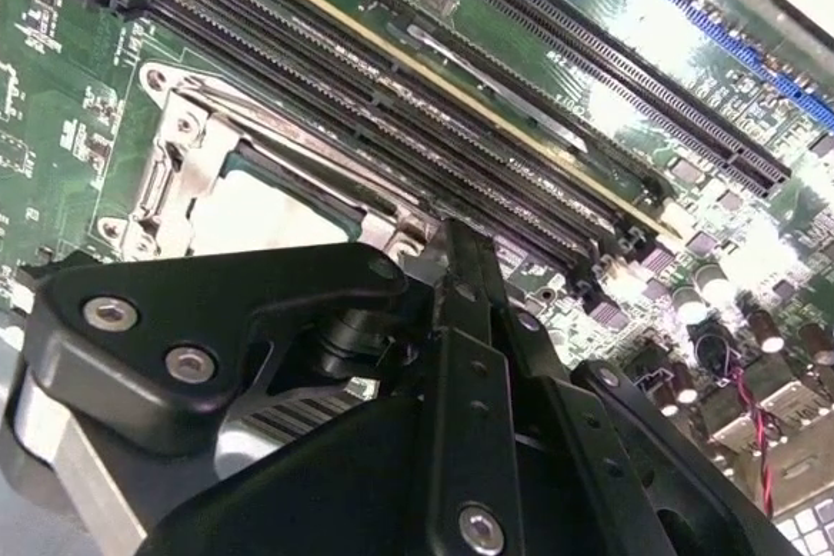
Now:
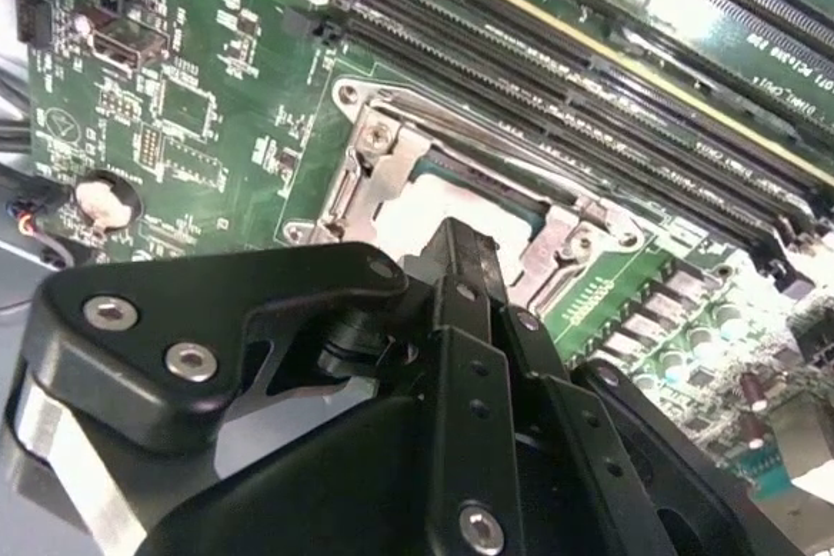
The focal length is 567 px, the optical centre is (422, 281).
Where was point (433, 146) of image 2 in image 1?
[242, 141]
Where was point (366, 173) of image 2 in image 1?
[177, 166]
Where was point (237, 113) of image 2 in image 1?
[41, 91]
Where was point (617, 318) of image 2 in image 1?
hidden
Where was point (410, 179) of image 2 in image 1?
[221, 175]
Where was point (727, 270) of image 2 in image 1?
[550, 294]
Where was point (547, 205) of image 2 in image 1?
[363, 212]
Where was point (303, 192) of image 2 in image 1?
[117, 184]
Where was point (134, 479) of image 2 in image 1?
on the gripper
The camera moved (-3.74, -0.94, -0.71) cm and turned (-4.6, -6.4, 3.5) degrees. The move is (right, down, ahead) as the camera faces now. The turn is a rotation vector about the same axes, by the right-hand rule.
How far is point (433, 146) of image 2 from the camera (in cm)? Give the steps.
Match in image 1: (242, 141)
Lens distortion: small
Without the rotation = (242, 141) rotated by (4.6, 6.4, -3.5) degrees = (297, 106)
Shift in x = 297 - 433 = -136 px
Pixels from centre = 297 - 422 = -125 px
Depth = (focal length * move right - pixels from centre * move ahead) / shift = (567 * (-3.74) - (-125) * (-0.71)) / (-136) = (-2120.58 - 88.75) / (-136) = -2209.33 / (-136) = 16.2 cm
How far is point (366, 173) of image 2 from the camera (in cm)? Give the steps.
Match in image 1: (177, 166)
Lens distortion: small
Without the rotation = (177, 166) rotated by (4.6, 6.4, -3.5) degrees = (238, 137)
Shift in x = 238 - 366 = -128 px
Pixels from centre = 238 - 422 = -184 px
Depth = (focal length * move right - pixels from centre * move ahead) / shift = (567 * (-3.74) - (-184) * (-0.71)) / (-128) = (-2120.58 - 130.64) / (-128) = -2251.22 / (-128) = 17.6 cm
